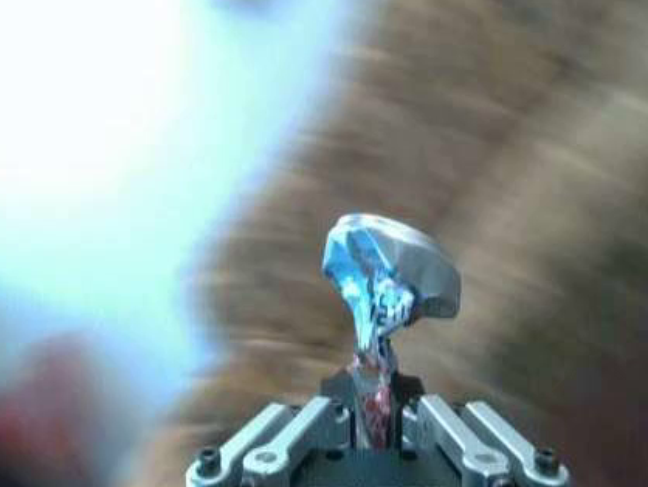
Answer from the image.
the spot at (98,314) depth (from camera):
5 feet
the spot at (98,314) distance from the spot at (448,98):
4 feet
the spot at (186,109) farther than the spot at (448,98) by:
1 foot
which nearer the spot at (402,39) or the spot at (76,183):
the spot at (402,39)
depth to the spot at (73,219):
5 feet
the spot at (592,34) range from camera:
3 feet
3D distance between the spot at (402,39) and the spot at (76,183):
3 feet
